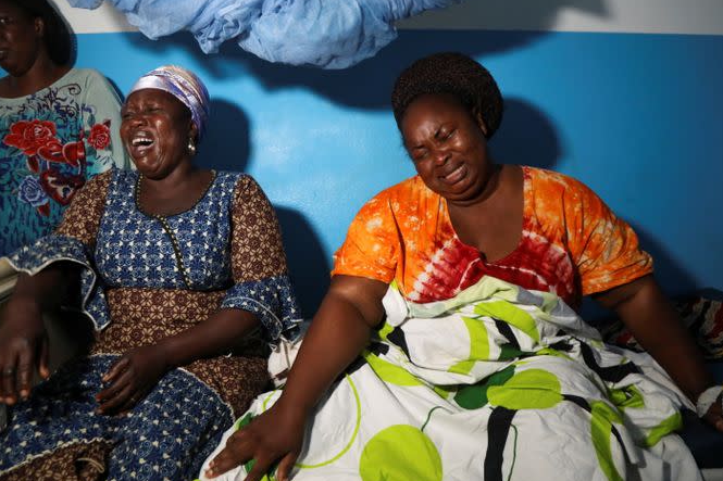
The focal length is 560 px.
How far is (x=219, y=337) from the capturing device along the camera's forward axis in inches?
53.9

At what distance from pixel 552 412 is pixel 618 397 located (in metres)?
0.30

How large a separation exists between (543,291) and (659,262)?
1.25m

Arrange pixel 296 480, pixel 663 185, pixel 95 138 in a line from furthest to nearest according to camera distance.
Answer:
pixel 663 185, pixel 95 138, pixel 296 480

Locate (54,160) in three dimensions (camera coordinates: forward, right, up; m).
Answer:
(1.91, -1.03, 0.27)

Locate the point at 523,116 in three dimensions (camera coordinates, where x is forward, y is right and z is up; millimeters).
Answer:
(2146, 617, 472)

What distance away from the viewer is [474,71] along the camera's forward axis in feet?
4.75

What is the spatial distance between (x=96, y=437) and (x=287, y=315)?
1.73 ft

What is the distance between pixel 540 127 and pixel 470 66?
0.81 meters

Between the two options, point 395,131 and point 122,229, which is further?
point 395,131

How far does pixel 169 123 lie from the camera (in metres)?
1.52

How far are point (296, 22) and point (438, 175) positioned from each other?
66 cm

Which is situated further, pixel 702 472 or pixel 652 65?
pixel 652 65

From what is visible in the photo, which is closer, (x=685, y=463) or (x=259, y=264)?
(x=685, y=463)

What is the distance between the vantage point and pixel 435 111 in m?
1.33

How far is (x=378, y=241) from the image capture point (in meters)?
1.38

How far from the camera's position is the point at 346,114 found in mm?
2096

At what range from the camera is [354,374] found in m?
1.30

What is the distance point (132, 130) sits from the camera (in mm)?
1518

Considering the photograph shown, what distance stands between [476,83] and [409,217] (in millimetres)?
385

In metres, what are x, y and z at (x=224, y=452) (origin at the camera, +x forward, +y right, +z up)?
(1.12, -0.27, -0.42)

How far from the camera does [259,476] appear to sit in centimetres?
109

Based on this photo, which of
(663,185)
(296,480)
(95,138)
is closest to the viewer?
(296,480)
